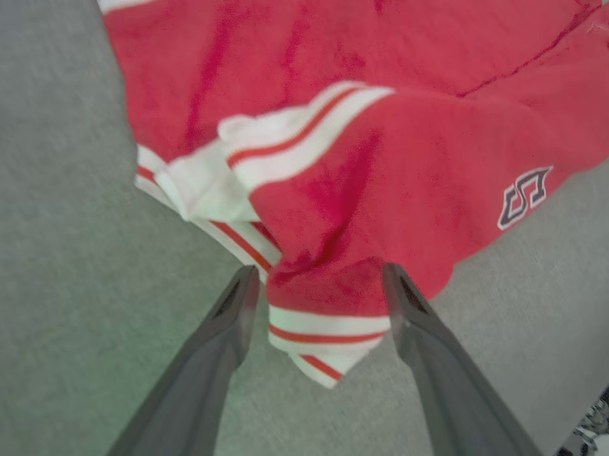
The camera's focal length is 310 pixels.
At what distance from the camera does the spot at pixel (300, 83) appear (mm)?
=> 162
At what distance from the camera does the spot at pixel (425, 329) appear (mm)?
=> 78
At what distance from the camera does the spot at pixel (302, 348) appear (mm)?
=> 133
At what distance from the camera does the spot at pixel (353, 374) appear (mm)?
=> 156
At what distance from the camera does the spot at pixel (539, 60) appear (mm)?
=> 225
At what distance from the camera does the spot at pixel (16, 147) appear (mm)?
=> 136
